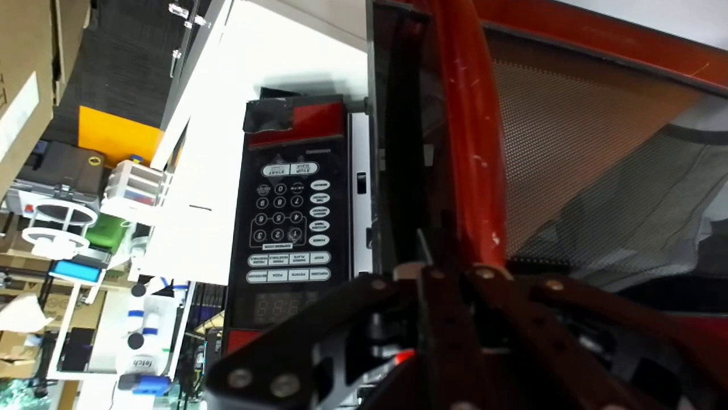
How distant is the surface at column 463, row 189 from the control panel at column 290, row 216? Roughly is fine.
=> 0.2 meters
Give me the depth of the surface at column 38, row 367. Roughly is fine.
=> 4.5 meters
Need depth of the control panel at column 290, row 216 from the camera. Roughly is fine.
=> 0.3 meters
Tell me which of the surface at column 600, row 163 and the surface at column 445, row 327 is more distant from the lens.
=> the surface at column 600, row 163
